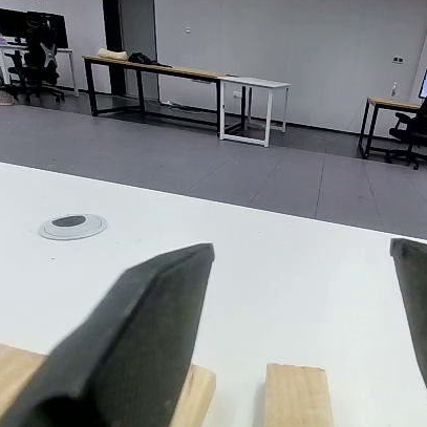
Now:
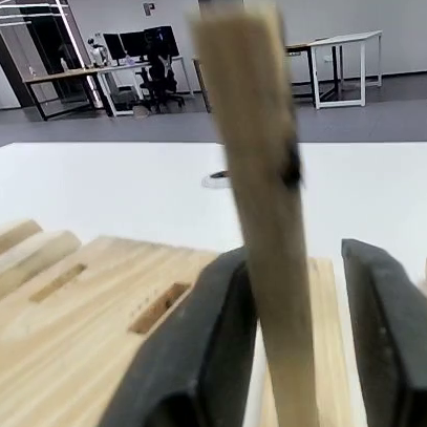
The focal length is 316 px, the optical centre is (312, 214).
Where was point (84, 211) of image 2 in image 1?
out of view
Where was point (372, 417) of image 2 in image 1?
on the gripper
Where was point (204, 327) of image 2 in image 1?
on the gripper
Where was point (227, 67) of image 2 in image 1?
moved
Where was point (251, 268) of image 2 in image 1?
on the gripper
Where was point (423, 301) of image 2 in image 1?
on the gripper
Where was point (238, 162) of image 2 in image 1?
moved
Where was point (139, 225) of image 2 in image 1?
out of view
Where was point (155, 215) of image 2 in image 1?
out of view
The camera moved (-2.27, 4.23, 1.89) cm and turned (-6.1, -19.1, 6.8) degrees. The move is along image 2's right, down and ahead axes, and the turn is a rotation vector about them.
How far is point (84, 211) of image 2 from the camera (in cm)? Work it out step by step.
Match in image 1: out of view, so can't triangulate
Depth ≈ 36.9 cm
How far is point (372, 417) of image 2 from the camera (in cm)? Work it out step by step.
Match in image 1: it moves with the camera, so can't triangulate
Depth ≈ 6.9 cm
